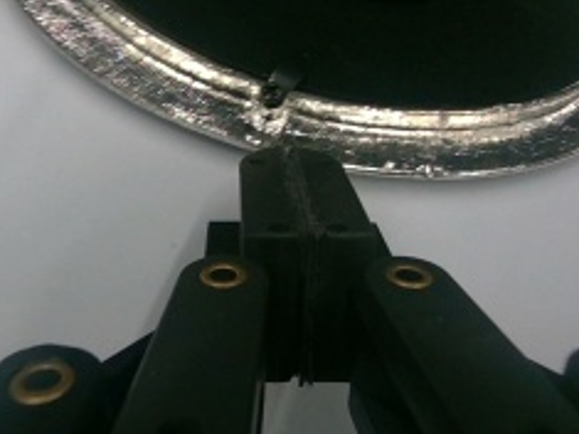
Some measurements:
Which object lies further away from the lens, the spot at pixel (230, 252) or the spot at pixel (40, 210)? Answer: Between the spot at pixel (40, 210) and the spot at pixel (230, 252), the one that lies farther from the camera is the spot at pixel (40, 210).
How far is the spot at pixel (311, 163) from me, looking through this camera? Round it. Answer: Seen from the camera, the spot at pixel (311, 163) lies at a depth of 0.09 metres.
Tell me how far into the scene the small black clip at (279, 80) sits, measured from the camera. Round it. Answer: The camera depth at the small black clip at (279, 80) is 0.10 metres.
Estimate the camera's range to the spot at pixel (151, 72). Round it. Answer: From the lens, the spot at pixel (151, 72) is about 0.11 metres away.
